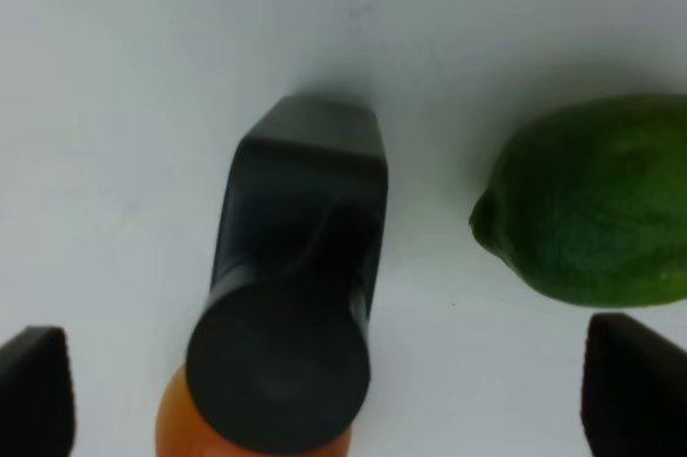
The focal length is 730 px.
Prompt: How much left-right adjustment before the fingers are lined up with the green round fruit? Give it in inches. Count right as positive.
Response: 2.9

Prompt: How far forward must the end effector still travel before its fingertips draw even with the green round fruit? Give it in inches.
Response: 3.0

